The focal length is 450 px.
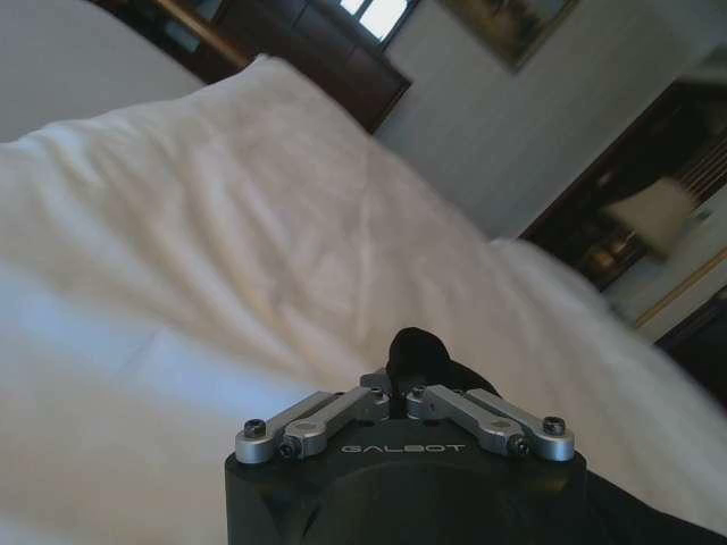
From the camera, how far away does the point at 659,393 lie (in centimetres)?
96.8

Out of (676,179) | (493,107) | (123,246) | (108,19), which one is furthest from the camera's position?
(493,107)

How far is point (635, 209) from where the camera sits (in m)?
2.297

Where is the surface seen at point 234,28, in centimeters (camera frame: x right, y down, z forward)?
(-77.1, -147.2, 260.9)

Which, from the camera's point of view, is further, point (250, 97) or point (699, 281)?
point (699, 281)

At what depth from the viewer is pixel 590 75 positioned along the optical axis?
126.87 inches

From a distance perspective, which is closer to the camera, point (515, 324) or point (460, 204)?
point (515, 324)

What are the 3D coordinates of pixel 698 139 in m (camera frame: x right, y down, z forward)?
(2.368, -1.001, 3.165)

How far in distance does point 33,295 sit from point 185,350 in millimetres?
72

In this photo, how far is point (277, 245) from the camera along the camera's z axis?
41.5 centimetres

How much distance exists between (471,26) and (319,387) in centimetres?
340.2

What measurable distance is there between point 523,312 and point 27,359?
32.98 inches

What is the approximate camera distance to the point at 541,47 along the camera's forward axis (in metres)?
3.125

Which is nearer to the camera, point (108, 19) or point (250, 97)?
point (250, 97)

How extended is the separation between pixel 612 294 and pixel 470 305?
7.546 feet

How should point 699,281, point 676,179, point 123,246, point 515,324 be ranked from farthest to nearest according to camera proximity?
point 676,179, point 699,281, point 515,324, point 123,246

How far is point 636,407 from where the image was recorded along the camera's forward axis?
3.145ft

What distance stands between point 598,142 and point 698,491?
327.0 centimetres

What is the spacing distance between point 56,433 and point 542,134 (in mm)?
3733

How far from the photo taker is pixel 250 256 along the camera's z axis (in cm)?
36.3

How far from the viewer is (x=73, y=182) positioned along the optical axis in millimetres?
278

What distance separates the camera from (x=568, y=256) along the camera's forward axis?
353.5cm

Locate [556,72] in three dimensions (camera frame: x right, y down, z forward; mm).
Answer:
(1372, -1497, 3206)
